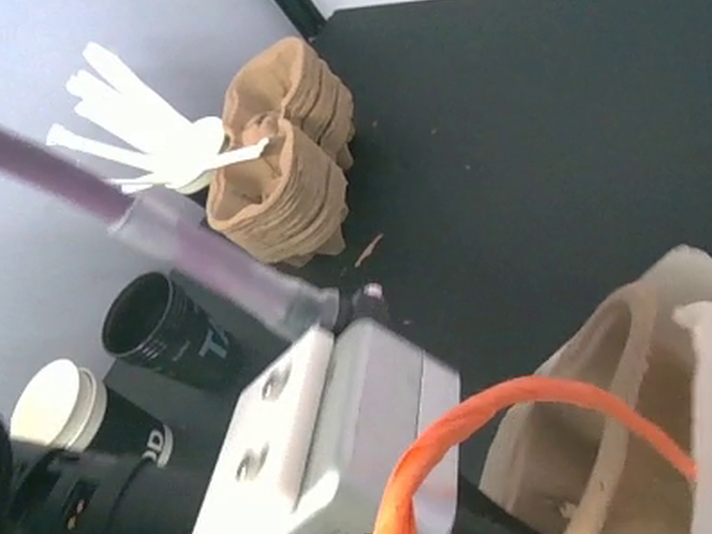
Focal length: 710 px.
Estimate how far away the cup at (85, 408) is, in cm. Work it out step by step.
Actual span ≈ 13.7 cm
Opposite edges: (21, 395), (169, 427)
Apparent span = √((169 − 21)² + (427 − 395)²) = 151 px
Distance = focal length × actual span / apparent span = 710 × 13.7 / 151 = 64.4 cm
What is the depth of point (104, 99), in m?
0.70
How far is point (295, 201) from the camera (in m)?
0.61
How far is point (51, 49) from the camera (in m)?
0.76
